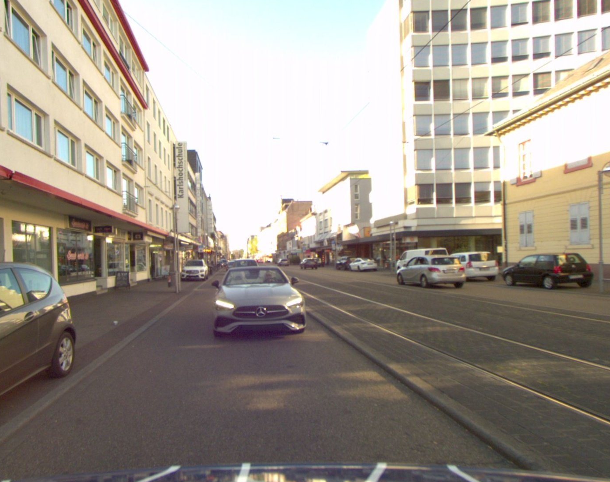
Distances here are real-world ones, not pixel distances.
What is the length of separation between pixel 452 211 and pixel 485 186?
3689 millimetres

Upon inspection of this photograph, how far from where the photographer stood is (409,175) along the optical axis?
4099 centimetres

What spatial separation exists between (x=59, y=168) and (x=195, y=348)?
35.0 feet

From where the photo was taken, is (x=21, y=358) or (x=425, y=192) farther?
(x=425, y=192)

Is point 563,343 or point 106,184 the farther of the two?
point 106,184

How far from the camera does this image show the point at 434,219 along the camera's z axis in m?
39.7

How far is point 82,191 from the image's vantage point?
16.0m

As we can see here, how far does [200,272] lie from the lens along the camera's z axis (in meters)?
29.0

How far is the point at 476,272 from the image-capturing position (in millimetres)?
22853

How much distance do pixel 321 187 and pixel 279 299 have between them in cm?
7161

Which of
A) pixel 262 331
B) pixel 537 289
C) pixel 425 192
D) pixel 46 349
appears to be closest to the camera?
pixel 46 349

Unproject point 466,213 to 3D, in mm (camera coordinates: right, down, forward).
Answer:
(14429, -2471, 39972)

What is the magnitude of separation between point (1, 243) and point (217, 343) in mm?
7328

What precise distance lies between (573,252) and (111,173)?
2404cm

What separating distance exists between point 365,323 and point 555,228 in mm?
17739

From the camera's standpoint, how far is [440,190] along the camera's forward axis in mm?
39991

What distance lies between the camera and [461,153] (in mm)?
40253

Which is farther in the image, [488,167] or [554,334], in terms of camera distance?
[488,167]

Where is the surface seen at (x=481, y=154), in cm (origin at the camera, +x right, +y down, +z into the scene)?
(1576, -789, 4041)

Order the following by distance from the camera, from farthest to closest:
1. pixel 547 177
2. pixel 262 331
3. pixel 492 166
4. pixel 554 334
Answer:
pixel 492 166, pixel 547 177, pixel 554 334, pixel 262 331

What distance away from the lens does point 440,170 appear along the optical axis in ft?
131

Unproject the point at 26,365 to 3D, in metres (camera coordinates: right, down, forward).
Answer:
(-3.07, 1.36, 3.94)

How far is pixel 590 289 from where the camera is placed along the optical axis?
17730 mm
